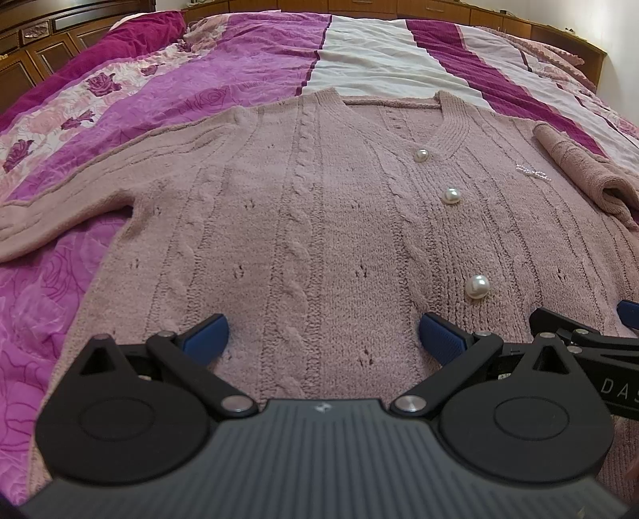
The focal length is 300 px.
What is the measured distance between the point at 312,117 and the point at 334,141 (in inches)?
2.60

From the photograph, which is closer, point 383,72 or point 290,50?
point 383,72

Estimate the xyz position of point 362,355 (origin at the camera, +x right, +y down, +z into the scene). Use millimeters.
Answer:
(17, 50, 128)

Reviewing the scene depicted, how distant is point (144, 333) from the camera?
0.431 feet

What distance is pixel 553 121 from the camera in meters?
0.341

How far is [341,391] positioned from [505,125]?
36.0 centimetres

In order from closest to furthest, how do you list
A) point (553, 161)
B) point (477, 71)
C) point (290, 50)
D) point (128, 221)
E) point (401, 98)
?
point (128, 221) → point (553, 161) → point (401, 98) → point (477, 71) → point (290, 50)

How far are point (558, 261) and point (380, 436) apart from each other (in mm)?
180

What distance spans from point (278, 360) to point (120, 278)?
0.368ft

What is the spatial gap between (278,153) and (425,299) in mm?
175

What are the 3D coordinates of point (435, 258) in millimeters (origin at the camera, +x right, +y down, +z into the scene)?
(62, 8, 158)

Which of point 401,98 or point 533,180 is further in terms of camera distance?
point 401,98

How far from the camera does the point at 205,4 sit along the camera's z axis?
1.661m

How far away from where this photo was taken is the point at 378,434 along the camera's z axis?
5.0 cm

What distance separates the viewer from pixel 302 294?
14.9 centimetres

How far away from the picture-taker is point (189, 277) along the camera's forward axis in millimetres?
157

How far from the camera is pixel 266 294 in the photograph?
0.491 ft

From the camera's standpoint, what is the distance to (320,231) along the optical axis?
0.574 ft

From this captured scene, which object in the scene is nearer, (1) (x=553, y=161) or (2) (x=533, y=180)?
(2) (x=533, y=180)

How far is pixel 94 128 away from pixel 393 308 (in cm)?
55.9

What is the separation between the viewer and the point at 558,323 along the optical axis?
11.0 cm

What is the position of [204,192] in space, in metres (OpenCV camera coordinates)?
(-0.089, -0.039, 0.206)

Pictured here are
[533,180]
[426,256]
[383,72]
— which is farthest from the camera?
[383,72]
